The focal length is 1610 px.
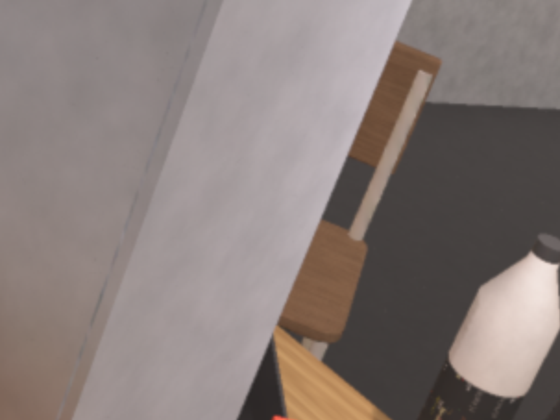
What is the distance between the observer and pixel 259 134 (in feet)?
3.18

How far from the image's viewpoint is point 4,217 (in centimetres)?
96.1

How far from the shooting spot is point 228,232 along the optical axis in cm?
100.6

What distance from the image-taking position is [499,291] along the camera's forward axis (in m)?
1.57

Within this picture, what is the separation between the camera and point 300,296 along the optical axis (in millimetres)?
2812

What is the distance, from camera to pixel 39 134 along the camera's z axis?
0.93 meters

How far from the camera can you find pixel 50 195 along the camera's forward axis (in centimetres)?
93.8
